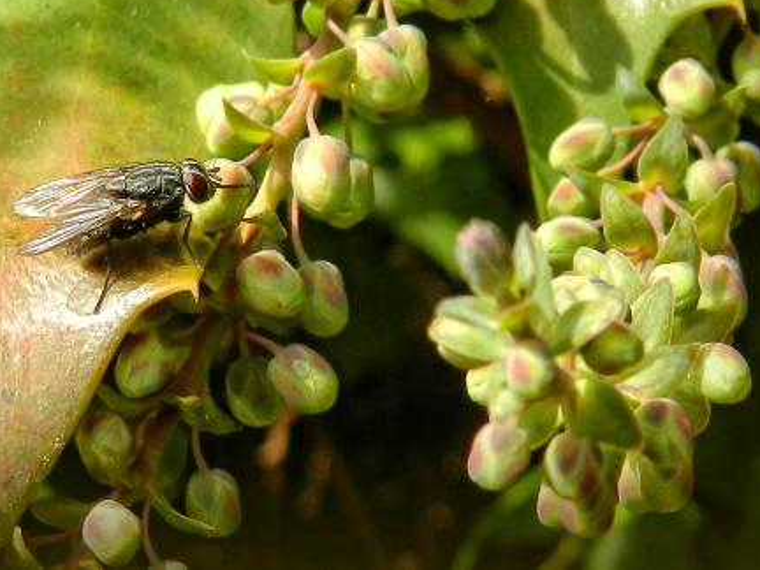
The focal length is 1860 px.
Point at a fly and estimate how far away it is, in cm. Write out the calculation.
Pixel: (116, 206)
Edge pixels: (20, 247), (243, 187)
Span in pixels = √((243 - 20)² + (247 - 187)²) = 231 px
Real span ≈ 1.0 cm
Depth = focal length · real span / span in pixels = 1860 · 1.0 / 231 = 8.1 cm
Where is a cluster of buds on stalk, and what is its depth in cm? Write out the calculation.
Pixel: (613, 308)
Edge pixels: (542, 519), (694, 58)
Span in pixels = √((694 - 542)² + (519 - 58)²) = 485 px
Real span ≈ 1.9 cm
Depth = focal length · real span / span in pixels = 1860 · 1.9 / 485 = 7.3 cm
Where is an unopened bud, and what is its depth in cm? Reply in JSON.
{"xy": [484, 259], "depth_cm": 6.6}
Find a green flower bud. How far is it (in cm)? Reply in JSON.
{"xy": [391, 73], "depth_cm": 8.0}
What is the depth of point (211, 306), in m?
0.080
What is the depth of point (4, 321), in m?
0.079
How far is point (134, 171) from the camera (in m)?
0.083
